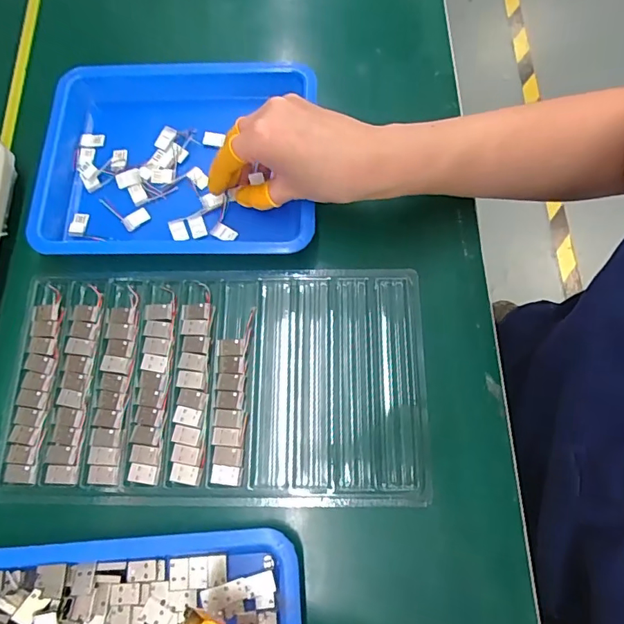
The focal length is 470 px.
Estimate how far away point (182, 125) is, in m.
0.37
